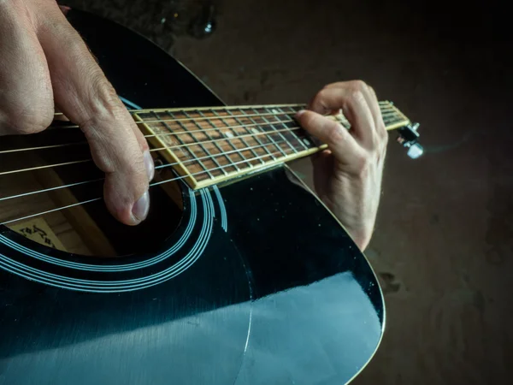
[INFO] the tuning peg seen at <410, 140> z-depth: 32.2 inches
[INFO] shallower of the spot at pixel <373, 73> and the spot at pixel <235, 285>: the spot at pixel <235, 285>
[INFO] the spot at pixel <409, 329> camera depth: 37.0 inches
